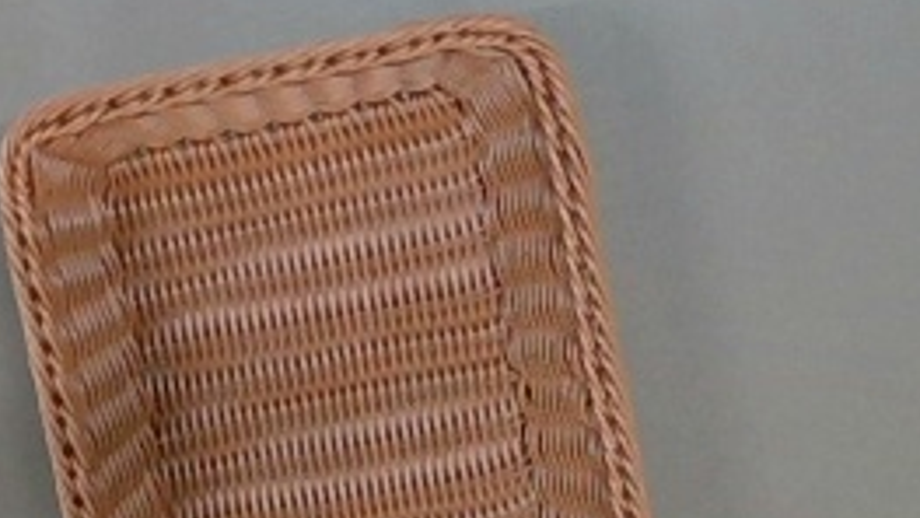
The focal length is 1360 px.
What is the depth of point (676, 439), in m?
0.624
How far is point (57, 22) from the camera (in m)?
0.629
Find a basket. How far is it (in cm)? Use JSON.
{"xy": [309, 271], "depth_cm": 62.6}
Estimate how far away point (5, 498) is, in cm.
63.8
